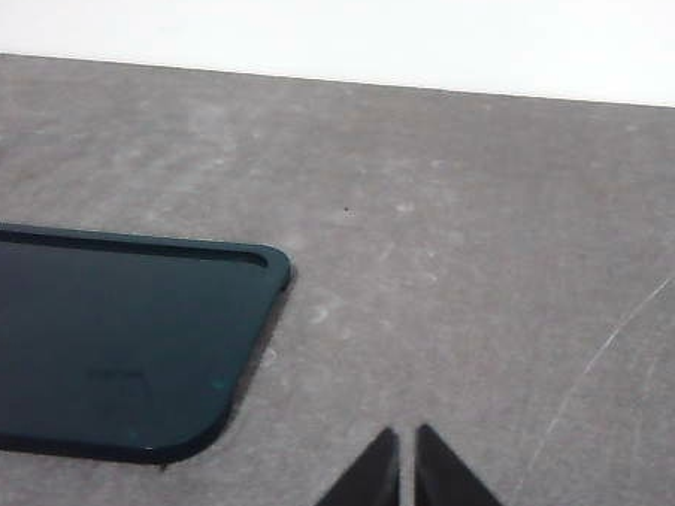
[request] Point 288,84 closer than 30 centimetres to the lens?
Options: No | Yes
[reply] No
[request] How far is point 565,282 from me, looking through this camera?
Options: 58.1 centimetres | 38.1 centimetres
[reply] 38.1 centimetres
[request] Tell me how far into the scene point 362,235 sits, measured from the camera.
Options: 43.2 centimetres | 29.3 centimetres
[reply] 43.2 centimetres
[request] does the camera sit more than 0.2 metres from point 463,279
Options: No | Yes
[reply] Yes
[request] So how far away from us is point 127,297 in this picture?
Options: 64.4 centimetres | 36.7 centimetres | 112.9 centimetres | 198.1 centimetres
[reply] 36.7 centimetres
